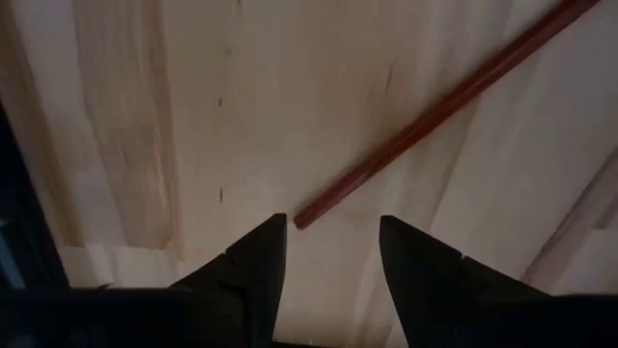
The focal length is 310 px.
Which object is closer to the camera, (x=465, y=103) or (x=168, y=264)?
(x=465, y=103)

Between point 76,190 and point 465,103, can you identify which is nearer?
point 465,103

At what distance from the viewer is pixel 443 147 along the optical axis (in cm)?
11.9

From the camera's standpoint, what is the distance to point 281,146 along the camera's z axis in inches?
4.82

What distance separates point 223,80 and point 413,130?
72 millimetres

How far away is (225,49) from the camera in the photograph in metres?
0.107

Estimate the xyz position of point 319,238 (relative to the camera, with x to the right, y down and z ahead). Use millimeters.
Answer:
(4, 28, 143)

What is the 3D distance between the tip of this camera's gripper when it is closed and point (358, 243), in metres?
0.037

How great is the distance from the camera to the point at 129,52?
0.358ft

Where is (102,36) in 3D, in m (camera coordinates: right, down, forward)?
(-0.072, -0.049, 0.107)

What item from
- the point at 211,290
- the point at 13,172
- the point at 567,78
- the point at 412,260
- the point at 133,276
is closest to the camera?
the point at 211,290

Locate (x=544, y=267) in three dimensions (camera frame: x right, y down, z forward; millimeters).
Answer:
(108, 42, 143)

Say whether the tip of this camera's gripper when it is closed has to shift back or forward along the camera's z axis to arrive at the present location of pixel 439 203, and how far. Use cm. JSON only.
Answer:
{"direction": "forward", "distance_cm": 2.1}

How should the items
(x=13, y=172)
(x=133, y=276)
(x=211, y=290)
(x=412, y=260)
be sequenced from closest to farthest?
(x=211, y=290) → (x=412, y=260) → (x=13, y=172) → (x=133, y=276)

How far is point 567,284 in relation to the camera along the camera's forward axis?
14.7 centimetres

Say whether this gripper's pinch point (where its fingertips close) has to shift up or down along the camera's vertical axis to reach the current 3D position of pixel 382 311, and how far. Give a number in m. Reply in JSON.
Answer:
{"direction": "down", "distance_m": 0.051}

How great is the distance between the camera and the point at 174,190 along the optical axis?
5.33 inches

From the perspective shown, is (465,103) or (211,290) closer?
(211,290)

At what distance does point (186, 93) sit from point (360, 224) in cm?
8.8

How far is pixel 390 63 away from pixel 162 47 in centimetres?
7.9

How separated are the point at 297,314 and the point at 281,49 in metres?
0.132

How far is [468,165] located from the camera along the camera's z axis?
0.121 m

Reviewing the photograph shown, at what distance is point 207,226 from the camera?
0.143 metres

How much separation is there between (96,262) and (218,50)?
0.128 meters

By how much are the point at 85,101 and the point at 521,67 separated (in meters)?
0.158

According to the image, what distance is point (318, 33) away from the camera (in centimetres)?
10.3

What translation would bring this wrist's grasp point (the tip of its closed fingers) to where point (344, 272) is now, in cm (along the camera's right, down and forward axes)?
(0.6, 2.7, 4.2)
